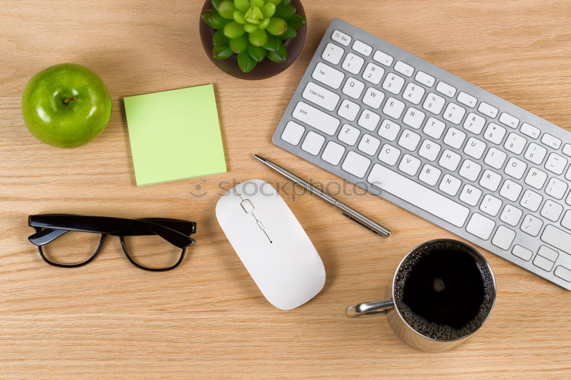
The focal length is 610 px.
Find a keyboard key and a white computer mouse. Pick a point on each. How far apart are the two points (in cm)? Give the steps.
Keyboard key: at (418, 195), depth ≈ 51.4 cm
White computer mouse: at (270, 243), depth ≈ 50.5 cm
Difference in the image plane ≈ 13.0 cm
Depth difference = 51.4 - 50.5 = 0.9 cm
Distance = √(difference in the image plane² + depth difference²) = √(13.0² + 0.9²) = 13.0 cm
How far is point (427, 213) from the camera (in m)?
0.513
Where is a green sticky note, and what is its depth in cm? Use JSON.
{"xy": [175, 134], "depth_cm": 52.3}
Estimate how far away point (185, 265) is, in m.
0.521
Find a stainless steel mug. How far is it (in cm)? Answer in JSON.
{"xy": [398, 315], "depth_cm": 45.8}
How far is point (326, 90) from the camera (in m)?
0.519
